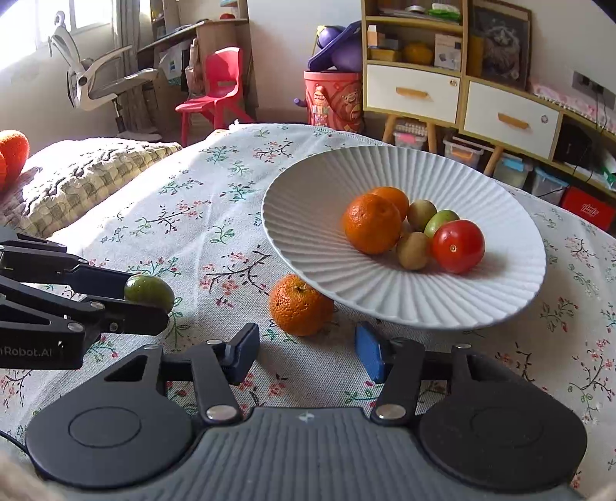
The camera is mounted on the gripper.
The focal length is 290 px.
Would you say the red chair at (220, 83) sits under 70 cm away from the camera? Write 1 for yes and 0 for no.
0

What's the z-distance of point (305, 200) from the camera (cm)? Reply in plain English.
Seen from the camera, point (305, 200) lies at a depth of 21.6 cm.

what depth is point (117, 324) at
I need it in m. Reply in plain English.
The distance between the lens and point (117, 324) is 0.119 m.

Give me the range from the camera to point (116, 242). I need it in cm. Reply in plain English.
Point (116, 242) has a depth from the camera of 23.6 cm.

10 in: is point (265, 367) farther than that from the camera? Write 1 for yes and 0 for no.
0

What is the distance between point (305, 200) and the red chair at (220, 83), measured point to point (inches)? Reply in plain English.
The distance separating point (305, 200) and the red chair at (220, 83) is roughly 56.6 in.

